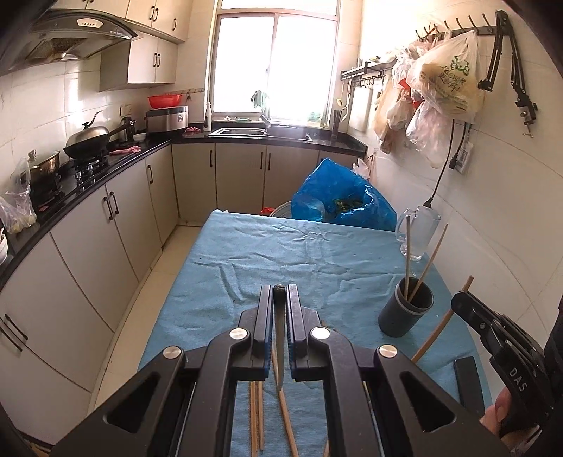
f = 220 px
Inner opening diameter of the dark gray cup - 2.8 inches
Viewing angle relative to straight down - 56 degrees
